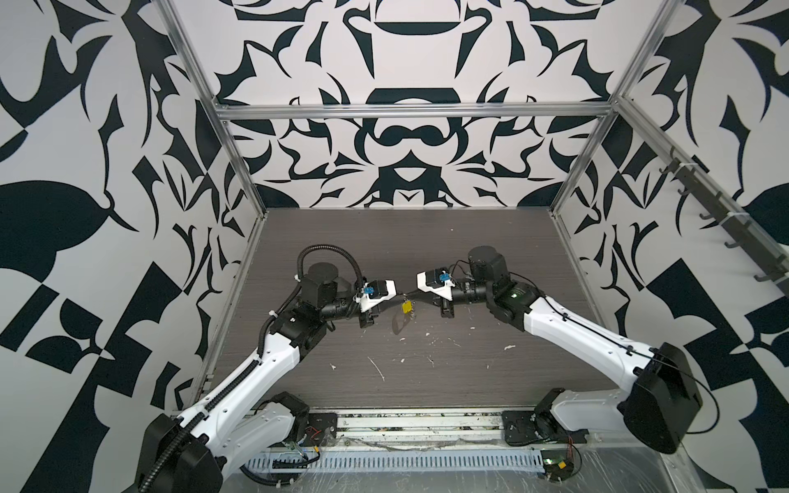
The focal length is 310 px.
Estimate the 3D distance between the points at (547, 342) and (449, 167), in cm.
73.1
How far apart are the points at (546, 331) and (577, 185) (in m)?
0.817
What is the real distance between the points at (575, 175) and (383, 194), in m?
0.707
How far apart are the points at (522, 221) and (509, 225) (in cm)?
7.2
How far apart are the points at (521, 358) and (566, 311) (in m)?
0.401
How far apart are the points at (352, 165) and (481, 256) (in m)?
0.685
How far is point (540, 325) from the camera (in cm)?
54.4
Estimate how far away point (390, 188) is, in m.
1.206
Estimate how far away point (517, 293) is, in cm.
59.3
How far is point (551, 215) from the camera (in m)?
1.247
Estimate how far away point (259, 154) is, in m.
1.081
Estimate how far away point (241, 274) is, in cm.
109.8
